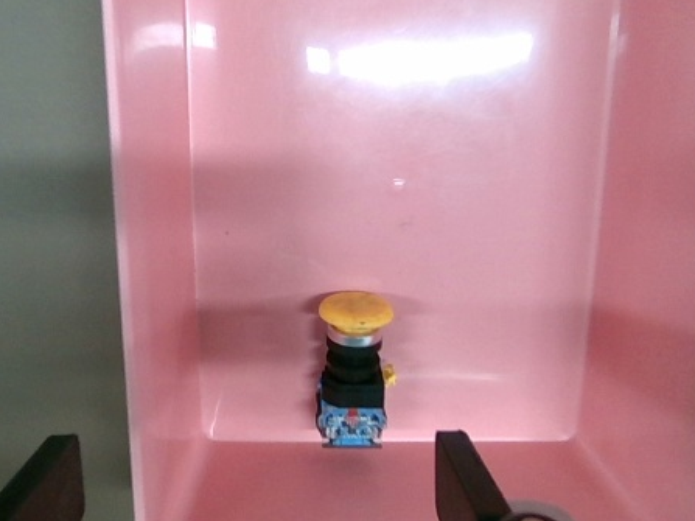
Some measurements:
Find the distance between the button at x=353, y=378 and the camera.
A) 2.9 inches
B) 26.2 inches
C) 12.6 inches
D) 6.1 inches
C
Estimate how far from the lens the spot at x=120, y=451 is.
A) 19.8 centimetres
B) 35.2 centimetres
B
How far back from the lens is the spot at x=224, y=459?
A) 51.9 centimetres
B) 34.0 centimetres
B
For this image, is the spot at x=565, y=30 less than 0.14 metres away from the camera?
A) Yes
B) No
B
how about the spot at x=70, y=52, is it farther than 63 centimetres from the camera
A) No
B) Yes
A
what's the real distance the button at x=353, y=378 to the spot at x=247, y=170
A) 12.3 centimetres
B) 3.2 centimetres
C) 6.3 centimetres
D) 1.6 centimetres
A
